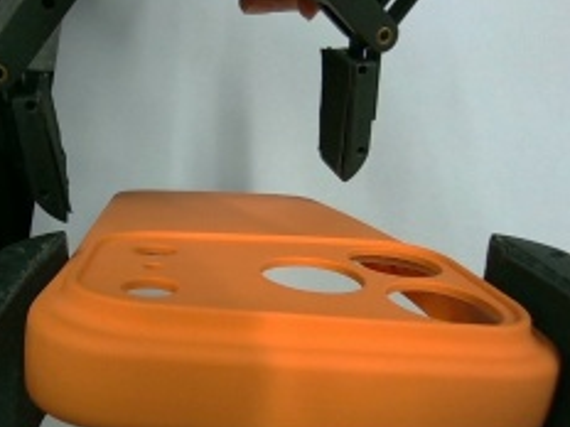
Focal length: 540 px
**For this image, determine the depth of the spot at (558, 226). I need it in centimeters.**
30.8 cm

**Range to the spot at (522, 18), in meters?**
0.374 m

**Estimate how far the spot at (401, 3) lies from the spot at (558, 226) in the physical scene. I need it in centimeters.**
18.9 cm

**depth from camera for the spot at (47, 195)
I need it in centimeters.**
16.1 cm

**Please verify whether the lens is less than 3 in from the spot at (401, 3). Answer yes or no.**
no

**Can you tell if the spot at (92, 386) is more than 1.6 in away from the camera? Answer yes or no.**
yes

